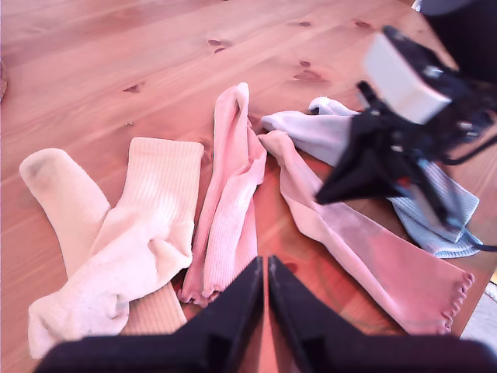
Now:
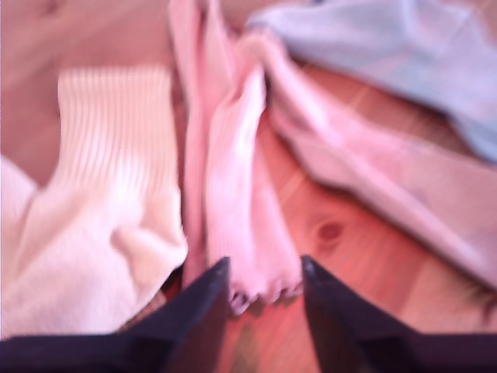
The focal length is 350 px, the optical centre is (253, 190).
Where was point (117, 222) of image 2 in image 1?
[154, 235]
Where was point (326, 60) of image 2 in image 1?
[312, 152]
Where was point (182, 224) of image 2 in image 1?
[191, 244]
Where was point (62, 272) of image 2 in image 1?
[119, 256]
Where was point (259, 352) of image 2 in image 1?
hidden
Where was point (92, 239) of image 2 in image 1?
[138, 241]
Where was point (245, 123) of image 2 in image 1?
[245, 187]
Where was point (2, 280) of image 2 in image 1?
[80, 256]
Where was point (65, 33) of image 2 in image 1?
[139, 108]
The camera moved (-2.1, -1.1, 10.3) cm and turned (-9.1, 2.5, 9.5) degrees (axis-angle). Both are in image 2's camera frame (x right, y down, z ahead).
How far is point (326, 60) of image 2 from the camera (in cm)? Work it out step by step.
Match in image 1: (312, 152)
Lens distortion: small
With the camera's turn undone = (312, 152) rotated by (9.1, -2.5, -9.5) degrees = (286, 87)
Shift in x = 286 - 326 = -40 px
Pixels from centre = 286 - 253 = 33 px
Depth = (focal length * move right - pixels from centre * move ahead) / shift = (350 * (-2.1) - 33 * 10.3) / (-40) = (-735 - 339.9) / (-40) = -1074.9 / (-40) = 26.9 cm
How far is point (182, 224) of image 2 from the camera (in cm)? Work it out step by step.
Match in image 1: (191, 244)
Lens distortion: small
With the camera's turn undone = (191, 244) rotated by (9.1, -2.5, -9.5) degrees = (181, 199)
Shift in y = 199 - 224 = -25 px
Pixels from centre = 199 - 190 = 9 px
Depth = (focal length * move down - pixels from centre * move ahead) / shift = (350 * (-1.1) - 9 * 10.3) / (-25) = (-385 - 92.7) / (-25) = -477.7 / (-25) = 19.1 cm
